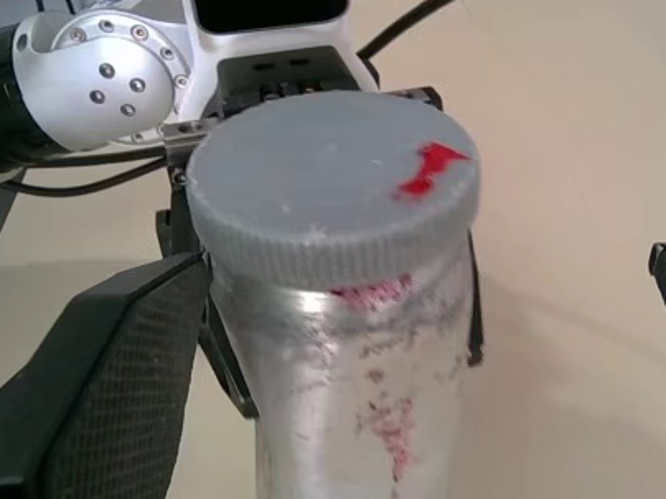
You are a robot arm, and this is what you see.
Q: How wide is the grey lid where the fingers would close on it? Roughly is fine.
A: 4 centimeters
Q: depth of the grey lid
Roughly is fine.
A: 10 centimeters
